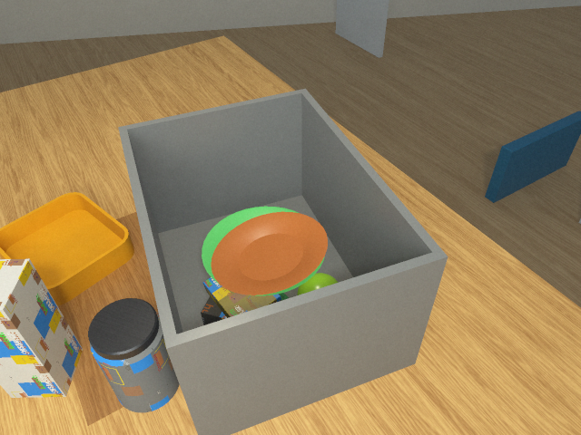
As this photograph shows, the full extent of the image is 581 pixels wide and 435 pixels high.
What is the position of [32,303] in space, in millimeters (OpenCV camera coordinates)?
(-301, 100, 555)

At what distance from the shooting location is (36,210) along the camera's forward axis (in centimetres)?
84.3

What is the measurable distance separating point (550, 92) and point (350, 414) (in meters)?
3.001

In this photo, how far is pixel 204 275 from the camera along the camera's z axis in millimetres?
777

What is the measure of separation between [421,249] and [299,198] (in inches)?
16.08

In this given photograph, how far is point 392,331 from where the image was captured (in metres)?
0.571

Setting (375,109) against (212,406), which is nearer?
(212,406)

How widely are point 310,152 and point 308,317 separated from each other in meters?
0.383

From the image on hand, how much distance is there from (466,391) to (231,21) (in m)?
3.684

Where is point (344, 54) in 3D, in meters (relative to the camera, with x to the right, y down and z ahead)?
(0.388, -1.170, 3.423)

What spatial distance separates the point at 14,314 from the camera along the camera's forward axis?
0.519m

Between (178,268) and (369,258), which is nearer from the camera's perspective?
(369,258)

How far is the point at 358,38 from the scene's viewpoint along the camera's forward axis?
11.434 feet

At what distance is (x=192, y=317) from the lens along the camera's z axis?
71.7 centimetres

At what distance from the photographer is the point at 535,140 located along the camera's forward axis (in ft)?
6.835

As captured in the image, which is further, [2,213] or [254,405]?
[2,213]

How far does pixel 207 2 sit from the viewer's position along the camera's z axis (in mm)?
3655
